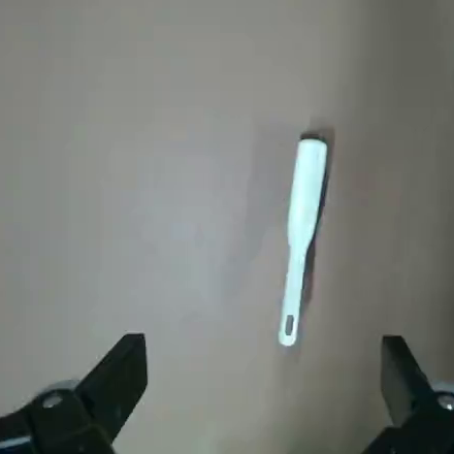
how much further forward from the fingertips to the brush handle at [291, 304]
14.4 inches

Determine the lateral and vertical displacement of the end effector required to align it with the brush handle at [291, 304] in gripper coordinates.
right: 0.3 inches, then down: 4.7 inches

